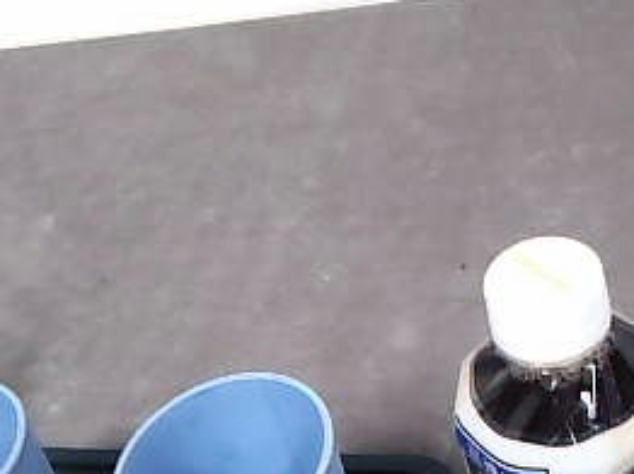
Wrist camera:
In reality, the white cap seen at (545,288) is 30mm wide.
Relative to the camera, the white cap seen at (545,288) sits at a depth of 265mm.
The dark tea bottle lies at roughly 277mm from the camera.
